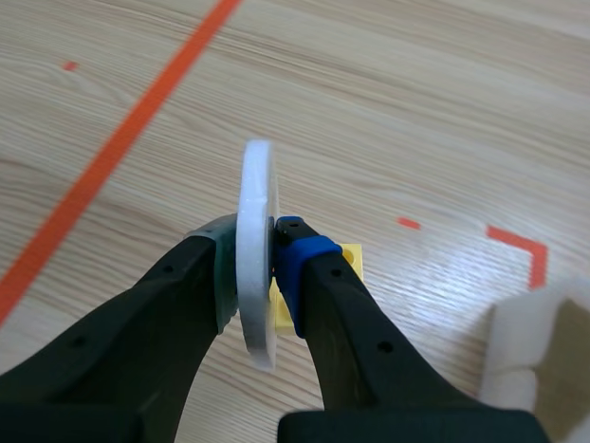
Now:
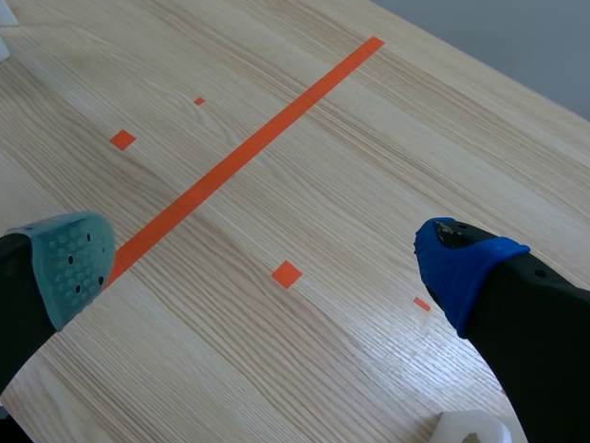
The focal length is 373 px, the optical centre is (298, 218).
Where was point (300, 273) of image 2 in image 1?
hidden
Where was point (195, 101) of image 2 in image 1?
[65, 67]
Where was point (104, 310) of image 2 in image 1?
[4, 358]
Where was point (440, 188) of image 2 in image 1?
[389, 88]
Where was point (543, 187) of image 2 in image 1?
[501, 58]
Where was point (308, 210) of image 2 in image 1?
[241, 154]
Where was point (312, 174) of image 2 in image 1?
[234, 112]
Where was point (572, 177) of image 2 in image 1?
[527, 40]
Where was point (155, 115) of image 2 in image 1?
[14, 96]
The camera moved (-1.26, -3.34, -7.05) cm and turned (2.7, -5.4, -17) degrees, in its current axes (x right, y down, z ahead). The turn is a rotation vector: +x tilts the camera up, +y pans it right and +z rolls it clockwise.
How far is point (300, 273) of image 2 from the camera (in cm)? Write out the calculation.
In image 1: hidden, so can't triangulate
Estimated depth ≈ 32.5 cm
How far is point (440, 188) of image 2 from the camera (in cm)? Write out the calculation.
In image 1: (389, 88)
Lens distortion: small
Corrected for the turn = (389, 88) rotated by (-2.7, 5.4, 17) degrees = (458, 141)
Disparity in y = 141 - 188 = -47 px
Pixels from centre = 141 - 218 = -77 px
Depth = (focal length × move down - pixels from centre × move ahead) / disparity = (373 × (-3.34) - (-77) × (-7.05)) / (-47) = (-1245.82 - 542.85) / (-47) = -1788.67 / (-47) = 38.1 cm
